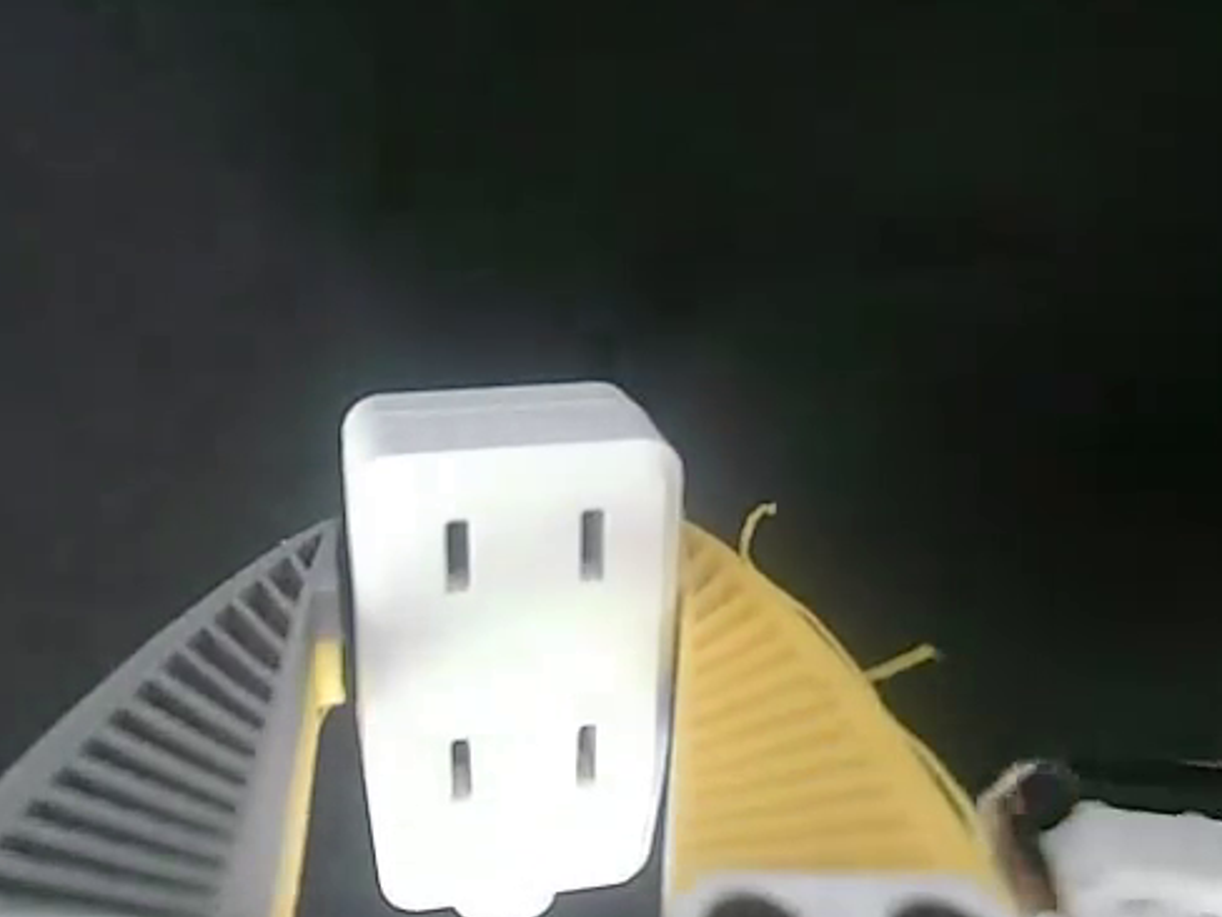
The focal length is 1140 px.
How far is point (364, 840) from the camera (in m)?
0.193
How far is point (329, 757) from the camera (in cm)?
18.8
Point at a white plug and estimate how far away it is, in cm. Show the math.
Location: (512, 512)
Edges: (356, 664), (671, 646)
Span in the image = √((671 - 356)² + (664 - 646)²) = 316 px
Physical span ≈ 3.3 cm
Distance = focal length × physical span / span in the image = 1140 × 3.3 / 316 = 11.9 cm
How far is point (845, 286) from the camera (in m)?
0.154
